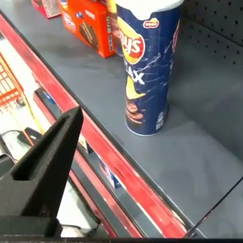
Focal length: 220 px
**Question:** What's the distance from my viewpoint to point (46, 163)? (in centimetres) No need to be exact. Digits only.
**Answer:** 9

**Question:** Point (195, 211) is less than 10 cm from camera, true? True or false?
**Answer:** False

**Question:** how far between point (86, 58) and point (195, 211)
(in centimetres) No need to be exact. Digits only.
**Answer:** 37

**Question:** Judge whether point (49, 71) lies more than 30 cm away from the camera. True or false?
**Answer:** True

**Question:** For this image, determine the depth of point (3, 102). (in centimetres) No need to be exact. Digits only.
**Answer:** 145

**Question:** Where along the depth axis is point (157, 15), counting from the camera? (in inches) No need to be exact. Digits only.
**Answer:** 8

